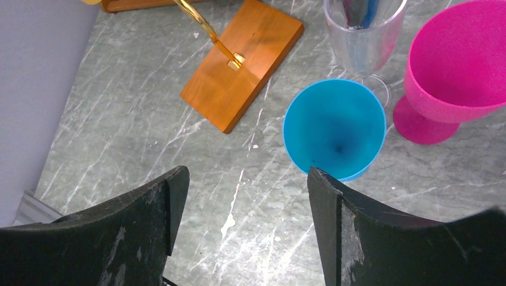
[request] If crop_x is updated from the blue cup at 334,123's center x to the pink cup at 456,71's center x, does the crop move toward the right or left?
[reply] Right.
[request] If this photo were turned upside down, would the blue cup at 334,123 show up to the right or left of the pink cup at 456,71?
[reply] Right.
